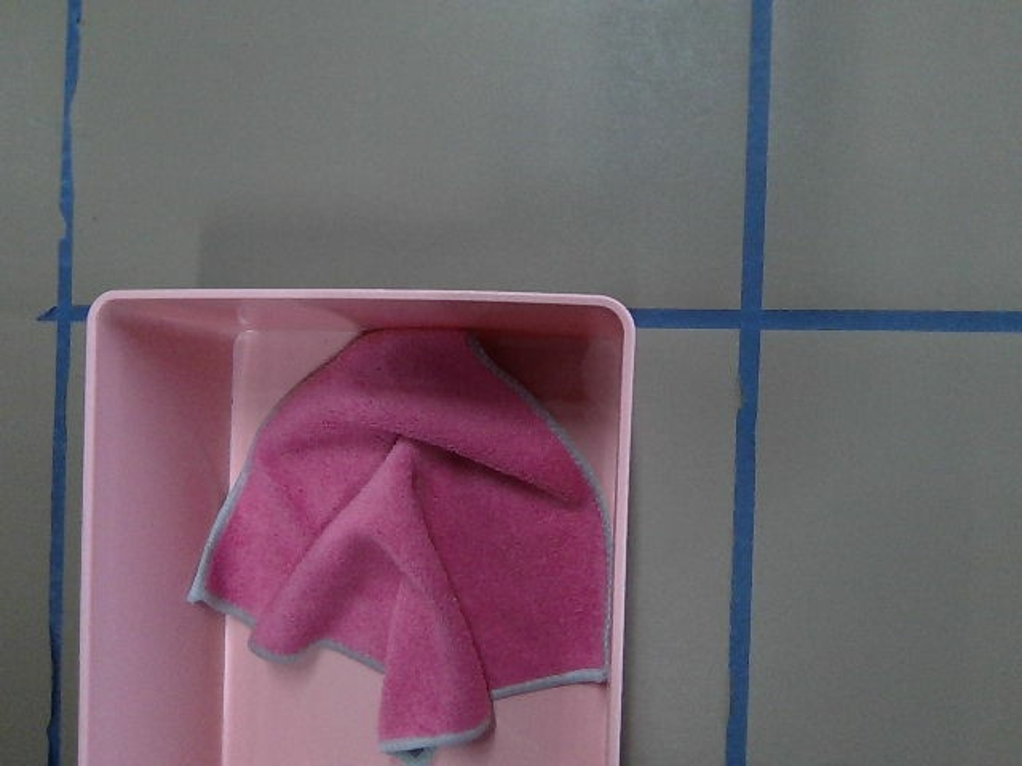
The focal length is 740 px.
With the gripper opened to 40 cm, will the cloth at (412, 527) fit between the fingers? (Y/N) Y
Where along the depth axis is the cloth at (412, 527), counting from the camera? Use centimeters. 37.6 cm
